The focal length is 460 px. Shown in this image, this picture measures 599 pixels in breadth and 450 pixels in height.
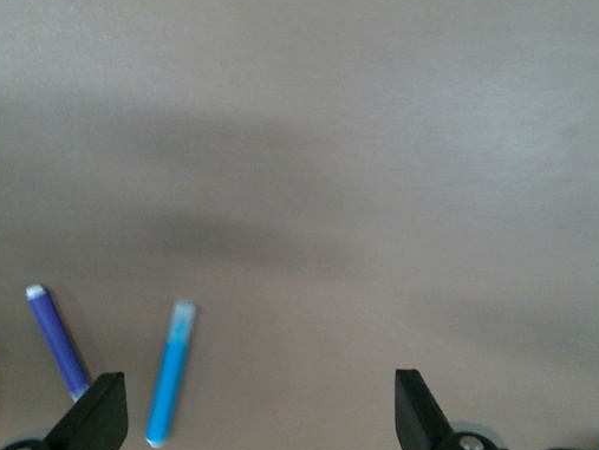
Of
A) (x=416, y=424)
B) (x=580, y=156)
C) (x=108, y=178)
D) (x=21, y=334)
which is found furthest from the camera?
(x=21, y=334)

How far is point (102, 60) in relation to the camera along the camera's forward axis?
340 mm

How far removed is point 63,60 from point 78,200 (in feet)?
0.356

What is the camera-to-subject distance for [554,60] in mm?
312

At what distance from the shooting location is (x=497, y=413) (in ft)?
1.217

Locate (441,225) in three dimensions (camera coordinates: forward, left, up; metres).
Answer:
(0.343, -0.106, 0.000)

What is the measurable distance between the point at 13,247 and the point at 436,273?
1.138 ft

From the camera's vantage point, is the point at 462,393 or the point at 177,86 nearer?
the point at 177,86

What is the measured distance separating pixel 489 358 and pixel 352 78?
0.240 meters

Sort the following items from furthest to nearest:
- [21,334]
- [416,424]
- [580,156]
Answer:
[21,334]
[580,156]
[416,424]

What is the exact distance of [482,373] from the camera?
365 mm

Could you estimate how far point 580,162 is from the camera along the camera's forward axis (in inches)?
12.79

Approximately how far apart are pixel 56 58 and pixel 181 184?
0.136 m

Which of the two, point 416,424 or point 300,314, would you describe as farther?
point 300,314

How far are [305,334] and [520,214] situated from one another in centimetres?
18.8

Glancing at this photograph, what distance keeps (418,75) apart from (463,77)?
3.1cm

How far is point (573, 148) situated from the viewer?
32.3cm

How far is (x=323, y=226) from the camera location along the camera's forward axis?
1.152ft

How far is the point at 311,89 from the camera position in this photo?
33.1 cm

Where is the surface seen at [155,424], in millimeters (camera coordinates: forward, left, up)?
(390, 123, -170)

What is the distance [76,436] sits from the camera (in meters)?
0.115

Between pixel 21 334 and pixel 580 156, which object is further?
pixel 21 334

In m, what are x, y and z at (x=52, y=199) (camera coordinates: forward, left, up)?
(0.366, 0.201, 0.021)
